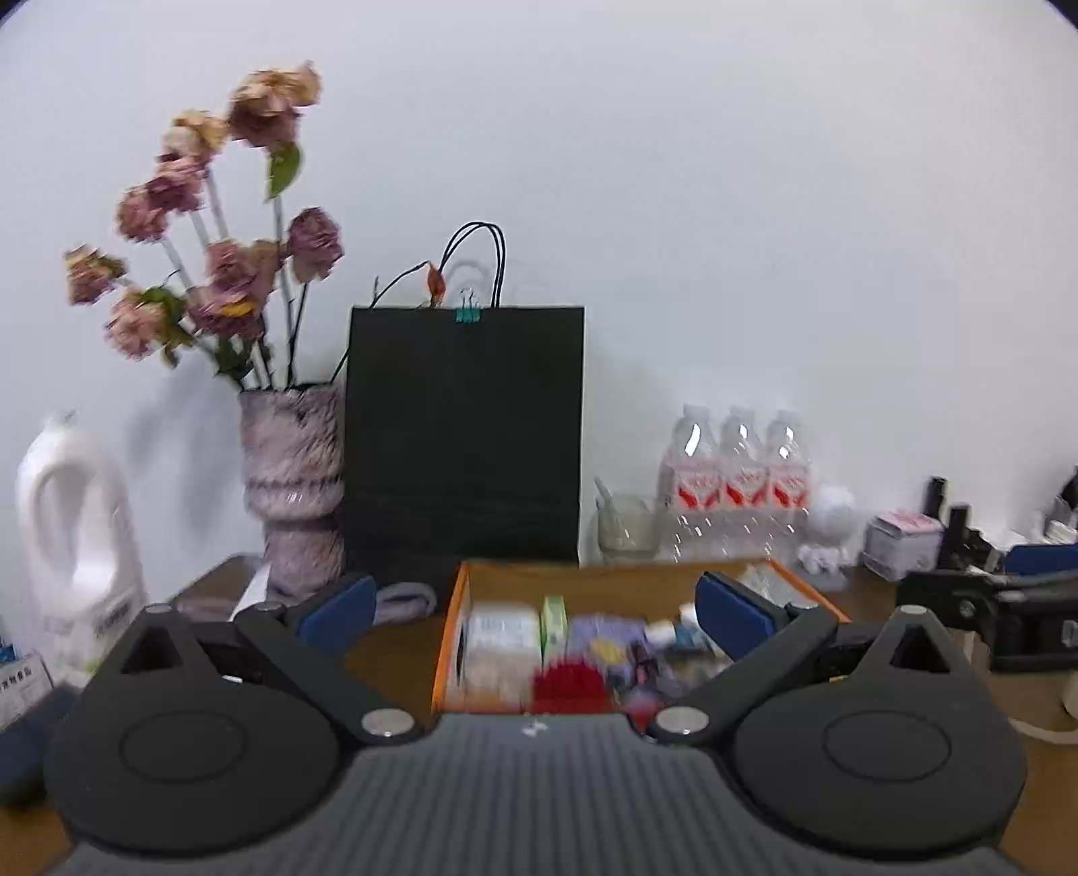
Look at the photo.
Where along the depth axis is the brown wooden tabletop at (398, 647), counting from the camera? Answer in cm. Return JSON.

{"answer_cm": 44.0}

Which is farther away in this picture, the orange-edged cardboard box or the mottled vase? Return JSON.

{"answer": "mottled vase"}

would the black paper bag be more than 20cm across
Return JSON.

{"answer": true}

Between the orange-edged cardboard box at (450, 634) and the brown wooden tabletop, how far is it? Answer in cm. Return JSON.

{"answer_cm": 12.4}

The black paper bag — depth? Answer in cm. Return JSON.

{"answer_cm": 50.5}

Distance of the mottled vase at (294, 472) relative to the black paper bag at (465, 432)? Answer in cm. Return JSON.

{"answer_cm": 20.0}

